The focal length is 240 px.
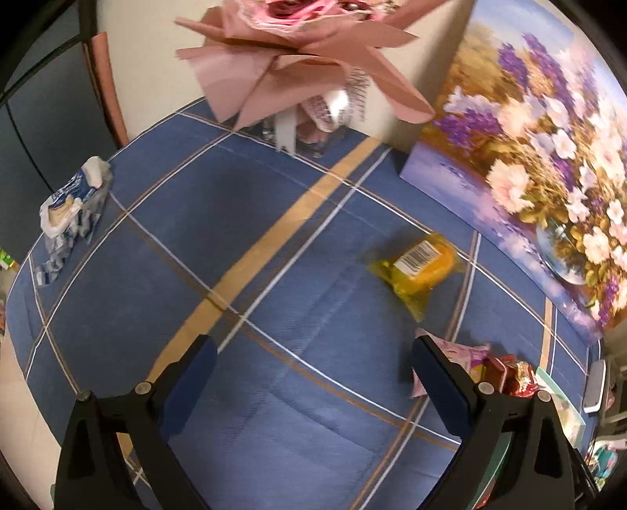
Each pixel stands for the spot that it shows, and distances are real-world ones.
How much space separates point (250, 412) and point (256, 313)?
95 mm

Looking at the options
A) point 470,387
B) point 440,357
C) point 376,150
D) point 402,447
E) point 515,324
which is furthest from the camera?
point 376,150

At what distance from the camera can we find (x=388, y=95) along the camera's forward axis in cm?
18.3

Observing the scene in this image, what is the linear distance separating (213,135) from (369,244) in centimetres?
32.2

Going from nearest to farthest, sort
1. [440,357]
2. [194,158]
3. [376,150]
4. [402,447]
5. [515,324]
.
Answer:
[440,357] < [402,447] < [515,324] < [194,158] < [376,150]

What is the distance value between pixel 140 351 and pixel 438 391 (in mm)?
253

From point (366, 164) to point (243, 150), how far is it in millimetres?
195

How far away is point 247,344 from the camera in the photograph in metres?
0.21

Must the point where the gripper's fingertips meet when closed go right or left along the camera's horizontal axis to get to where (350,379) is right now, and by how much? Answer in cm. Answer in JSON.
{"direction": "right", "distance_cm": 3.6}

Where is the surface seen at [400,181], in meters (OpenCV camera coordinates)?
(0.137, -0.137, 0.339)

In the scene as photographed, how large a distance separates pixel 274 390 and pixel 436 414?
0.17 m

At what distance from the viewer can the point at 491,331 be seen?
240 millimetres

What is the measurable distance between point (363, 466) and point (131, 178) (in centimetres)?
49.4

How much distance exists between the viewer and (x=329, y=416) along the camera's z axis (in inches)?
7.38

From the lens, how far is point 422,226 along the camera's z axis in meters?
0.30

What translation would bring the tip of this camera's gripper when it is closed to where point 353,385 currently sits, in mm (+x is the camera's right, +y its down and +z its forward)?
(38, 73, 72)

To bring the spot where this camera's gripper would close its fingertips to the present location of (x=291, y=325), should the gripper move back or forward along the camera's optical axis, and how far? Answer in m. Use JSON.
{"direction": "forward", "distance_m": 0.093}

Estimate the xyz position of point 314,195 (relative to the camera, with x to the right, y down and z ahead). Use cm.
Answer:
(0.3, -9.6, 30.2)

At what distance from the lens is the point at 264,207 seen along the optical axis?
0.28 m

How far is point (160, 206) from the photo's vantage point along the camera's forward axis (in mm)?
269

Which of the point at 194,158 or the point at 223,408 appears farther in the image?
the point at 194,158

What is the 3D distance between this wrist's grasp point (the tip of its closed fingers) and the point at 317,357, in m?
0.09

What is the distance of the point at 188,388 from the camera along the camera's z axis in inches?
2.89

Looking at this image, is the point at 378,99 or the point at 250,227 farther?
the point at 378,99

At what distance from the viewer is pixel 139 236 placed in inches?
9.69

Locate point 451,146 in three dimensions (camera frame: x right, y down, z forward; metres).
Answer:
(0.194, -0.170, 0.262)

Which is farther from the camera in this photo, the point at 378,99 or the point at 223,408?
the point at 378,99
